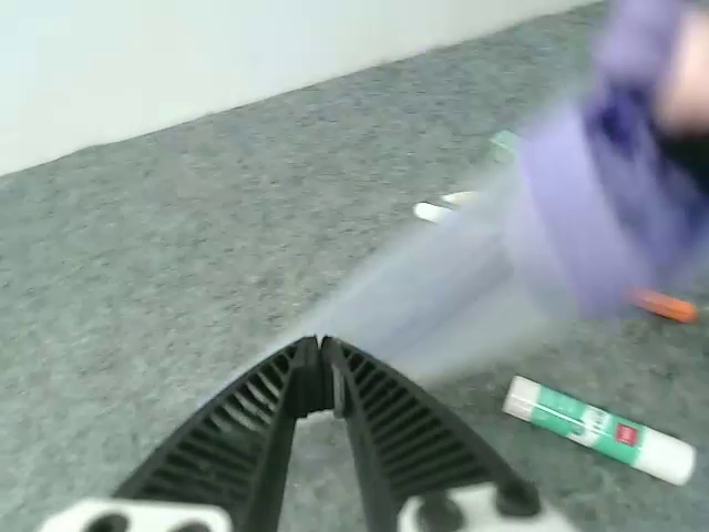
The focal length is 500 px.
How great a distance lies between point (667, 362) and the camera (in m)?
0.250

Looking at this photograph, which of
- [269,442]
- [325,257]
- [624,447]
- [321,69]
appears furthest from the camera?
[321,69]

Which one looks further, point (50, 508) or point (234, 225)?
point (234, 225)

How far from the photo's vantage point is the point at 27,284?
0.307m

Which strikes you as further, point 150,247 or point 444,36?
point 444,36

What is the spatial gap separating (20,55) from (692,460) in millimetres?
509

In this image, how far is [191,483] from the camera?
8.3 centimetres

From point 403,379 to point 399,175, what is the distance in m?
0.231

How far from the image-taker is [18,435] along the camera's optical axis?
25.9 centimetres

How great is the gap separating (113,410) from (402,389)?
0.689 feet

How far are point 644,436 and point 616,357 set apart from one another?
0.138ft

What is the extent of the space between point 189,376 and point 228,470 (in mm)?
194

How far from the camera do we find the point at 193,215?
322 mm

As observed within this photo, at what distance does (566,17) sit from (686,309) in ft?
0.828

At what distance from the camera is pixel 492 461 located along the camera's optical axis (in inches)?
3.31

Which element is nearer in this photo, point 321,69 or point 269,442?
point 269,442

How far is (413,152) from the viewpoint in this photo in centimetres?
33.3

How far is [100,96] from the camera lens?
39.0 centimetres

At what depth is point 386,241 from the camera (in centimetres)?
30.0

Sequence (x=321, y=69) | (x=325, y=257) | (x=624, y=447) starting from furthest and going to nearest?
(x=321, y=69), (x=325, y=257), (x=624, y=447)

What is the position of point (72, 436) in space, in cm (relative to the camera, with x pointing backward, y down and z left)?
(-25.6, 8.6, 14.2)

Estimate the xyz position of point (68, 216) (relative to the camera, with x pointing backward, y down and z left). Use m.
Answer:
(-0.331, -0.034, 0.187)

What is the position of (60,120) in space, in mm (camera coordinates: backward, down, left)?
(-380, -112, 221)
